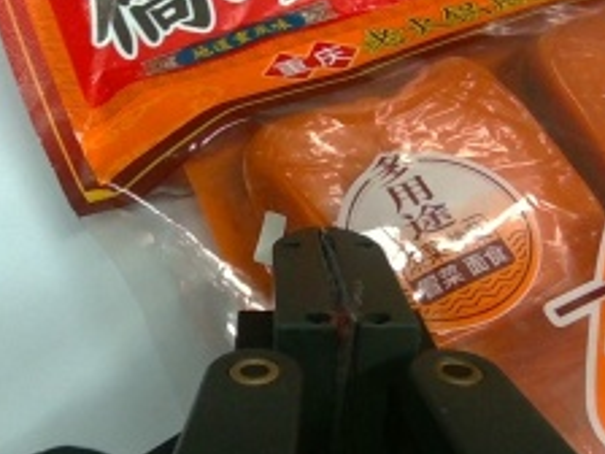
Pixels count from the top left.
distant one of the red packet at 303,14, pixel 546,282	The red packet at 303,14.
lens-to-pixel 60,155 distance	4.3 inches.
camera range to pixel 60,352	4.5 inches.
